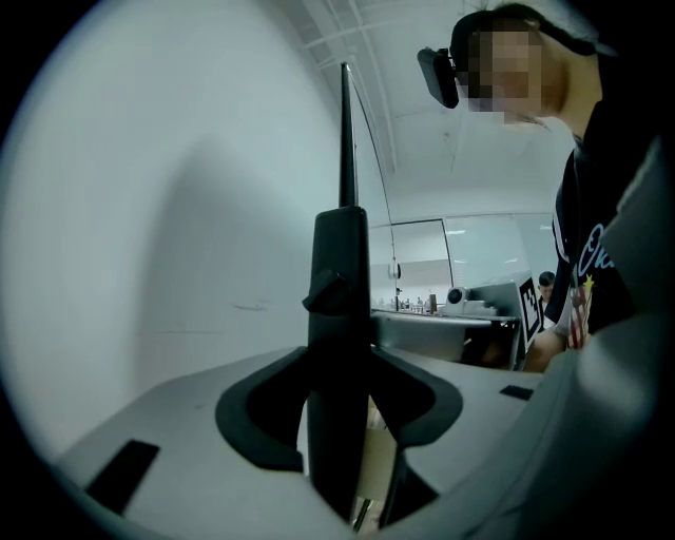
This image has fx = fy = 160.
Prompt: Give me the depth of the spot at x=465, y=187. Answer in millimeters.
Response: It's about 1876 millimeters away.

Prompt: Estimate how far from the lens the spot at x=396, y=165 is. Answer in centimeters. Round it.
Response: It's about 202 centimeters away.

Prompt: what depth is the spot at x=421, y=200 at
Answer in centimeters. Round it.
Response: Maybe 208 centimeters.

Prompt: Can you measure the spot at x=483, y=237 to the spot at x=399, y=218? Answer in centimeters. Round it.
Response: 129 centimeters or so.

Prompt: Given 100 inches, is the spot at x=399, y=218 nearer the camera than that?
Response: yes

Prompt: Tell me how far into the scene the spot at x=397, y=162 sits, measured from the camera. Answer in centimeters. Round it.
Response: It's roughly 206 centimeters from the lens.

